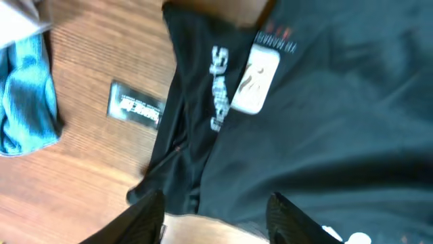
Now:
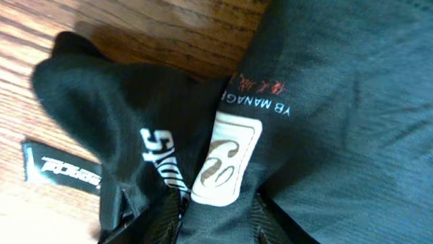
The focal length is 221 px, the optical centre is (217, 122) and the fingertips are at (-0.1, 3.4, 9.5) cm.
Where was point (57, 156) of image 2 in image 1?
[132, 94]
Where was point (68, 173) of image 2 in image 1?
[136, 110]
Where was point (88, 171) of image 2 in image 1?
[152, 106]
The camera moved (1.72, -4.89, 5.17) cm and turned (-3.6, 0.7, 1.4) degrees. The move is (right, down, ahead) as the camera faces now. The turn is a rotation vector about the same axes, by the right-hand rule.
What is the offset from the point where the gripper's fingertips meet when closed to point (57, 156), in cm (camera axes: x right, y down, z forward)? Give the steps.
Match in image 1: (132, 94)
Lens distortion: small
Corrected for the turn = (132, 94) rotated by (3.6, -0.7, -1.4) degrees = (127, 82)
Disparity in y = 82 - 156 = -74 px
Pixels from centre = 82 - 122 = -40 px
Depth = (focal length * move down - pixels from centre * move ahead) / disparity = (221 * (-4.89) - (-40) * 5.17) / (-74) = (-1080.69 - (-206.8)) / (-74) = -873.89 / (-74) = 11.8 cm
Right of the camera ~ -8.7 cm
Down from the camera ~ 1.8 cm
Offset = (right, down, depth) - fingertips = (-8.7, 1.8, 11.8) - (-0.1, 3.4, 9.5) = (-8.6, -1.6, 2.3) cm
If I closed now, would that point be between the fingertips? no
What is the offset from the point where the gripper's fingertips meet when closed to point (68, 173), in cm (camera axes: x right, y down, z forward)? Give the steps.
Match in image 1: (136, 110)
Lens distortion: small
Corrected for the turn = (136, 110) rotated by (3.6, -0.7, -1.4) degrees = (132, 98)
Disparity in y = 98 - 173 = -75 px
Pixels from centre = 98 - 122 = -24 px
Depth = (focal length * move down - pixels from centre * move ahead) / disparity = (221 * (-4.89) - (-24) * 5.17) / (-75) = (-1080.69 - (-124.08)) / (-75) = -956.61 / (-75) = 12.8 cm
Right of the camera = (x - centre x) * depth / focal length = (68 - 217) * 12.8 / 221 = -8.6 cm
Down from the camera = (y - centre y) * depth / focal length = (173 - 122) * 12.8 / 221 = 3.0 cm
Offset = (right, down, depth) - fingertips = (-8.6, 3.0, 12.8) - (-0.1, 3.4, 9.5) = (-8.5, -0.4, 3.3) cm
If I closed now, would that point be between the fingertips? no
